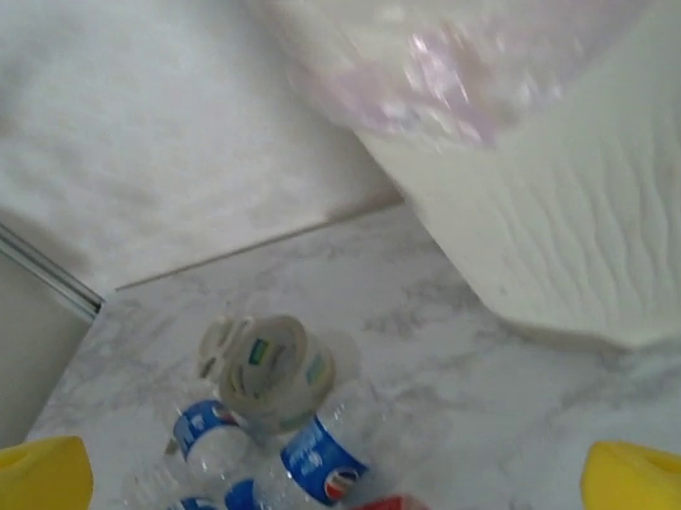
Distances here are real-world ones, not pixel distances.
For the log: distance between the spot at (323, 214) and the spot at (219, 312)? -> 184 mm
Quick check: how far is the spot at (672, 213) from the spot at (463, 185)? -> 104 mm
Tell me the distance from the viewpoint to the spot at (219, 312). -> 643 mm
